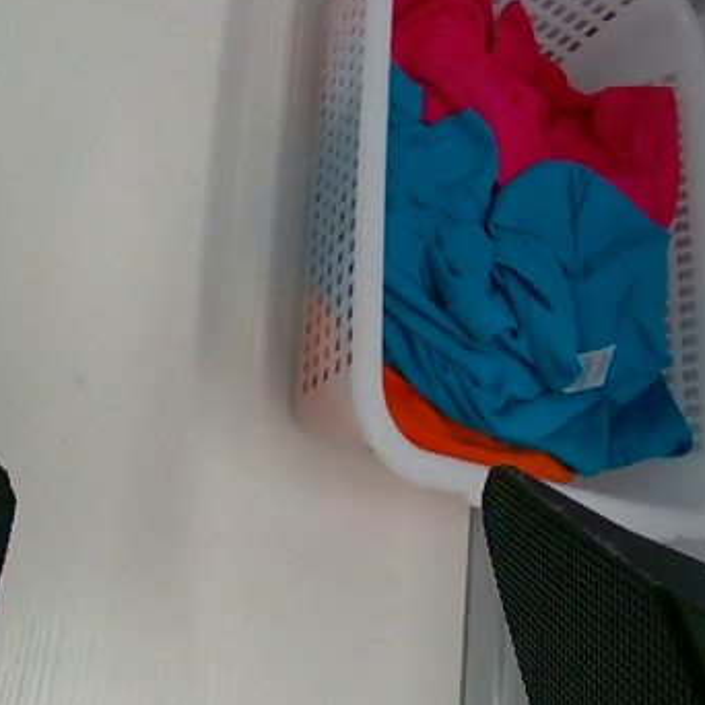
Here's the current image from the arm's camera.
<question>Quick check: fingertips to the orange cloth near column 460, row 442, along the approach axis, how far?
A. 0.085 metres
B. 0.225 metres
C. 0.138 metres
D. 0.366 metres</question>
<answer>C</answer>
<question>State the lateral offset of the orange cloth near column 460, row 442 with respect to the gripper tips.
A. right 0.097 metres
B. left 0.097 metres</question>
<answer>A</answer>
